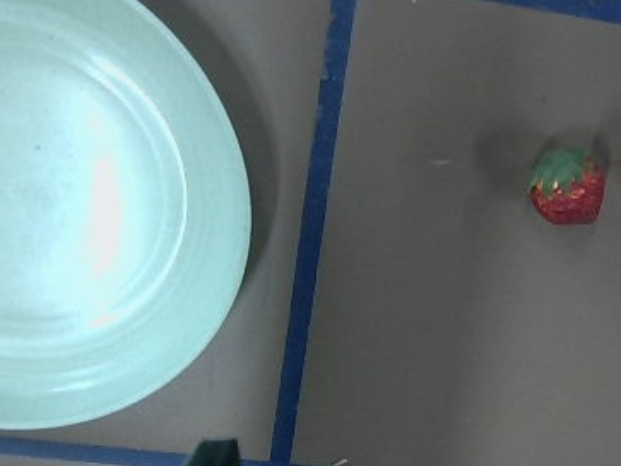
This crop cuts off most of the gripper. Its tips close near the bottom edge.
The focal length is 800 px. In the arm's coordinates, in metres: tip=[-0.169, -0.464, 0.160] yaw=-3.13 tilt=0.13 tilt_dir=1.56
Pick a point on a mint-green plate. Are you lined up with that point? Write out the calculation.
Mint-green plate: pixel (57, 191)
Where the gripper would land: (459, 197)
Error right in the picture ~ -0.168 m
Error up in the picture ~ 0.011 m
Picture right, in the arm's axes = (cos(yaw), sin(yaw)) = (cos(-3.13), sin(-3.13)) = (-1.000, -0.012)
Picture up, in the arm's axes = (-sin(yaw), cos(yaw)) = (0.012, -1.000)
Move = error right * picture right + error up * picture up = -0.168 * (-1.000, -0.012) + 0.011 * (0.012, -1.000) = (0.168, -0.009) m
New position = tip + move = (-0.169, -0.464) + (0.168, -0.009) = (-0.001, -0.473) m
Length of the move = sqrt(0.168**2 + (-0.009)**2) = 0.168 m
Lined up (within 0.02 m)? 0.168 >= 0.02, so no
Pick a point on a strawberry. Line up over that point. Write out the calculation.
Strawberry: pixel (567, 187)
Where the gripper would land: (459, 197)
Error right in the picture ~ 0.043 m
Error up in the picture ~ 0.010 m
Picture right, in the arm's axes = (cos(yaw), sin(yaw)) = (cos(-3.13), sin(-3.13)) = (-1.000, -0.012)
Picture up, in the arm's axes = (-sin(yaw), cos(yaw)) = (0.012, -1.000)
Move = error right * picture right + error up * picture up = 0.043 * (-1.000, -0.012) + 0.010 * (0.012, -1.000) = (-0.043, -0.011) m
New position = tip + move = (-0.169, -0.464) + (-0.043, -0.011) = (-0.212, -0.475) m
Length of the move = sqrt((-0.043)**2 + (-0.011)**2) = 0.044 m
Lined up before moving (within 0.02 m)? 0.044 >= 0.02, so no
